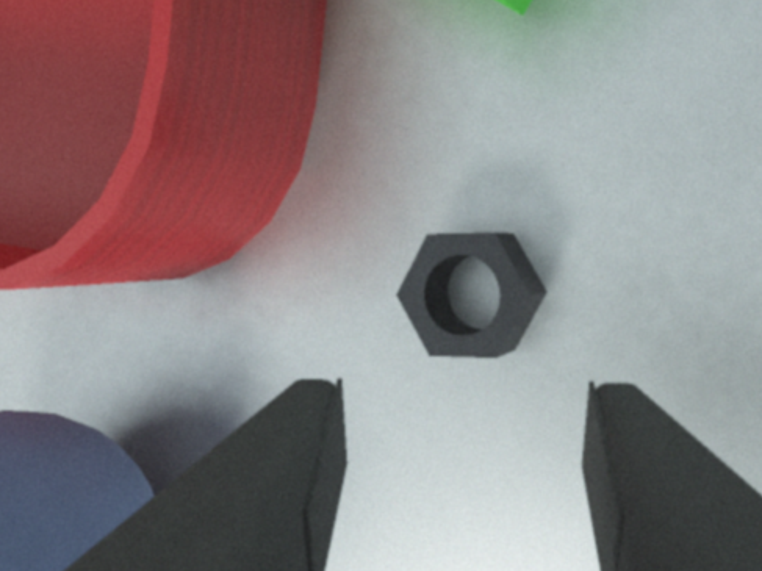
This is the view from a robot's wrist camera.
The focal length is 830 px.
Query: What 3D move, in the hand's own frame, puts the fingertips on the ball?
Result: 91mm left, 45mm down and 30mm forward in the hand's frame.
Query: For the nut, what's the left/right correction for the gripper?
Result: 7mm left, roughly.
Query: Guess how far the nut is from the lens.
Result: The nut sits about 179mm away.
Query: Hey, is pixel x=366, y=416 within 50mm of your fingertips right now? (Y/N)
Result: N
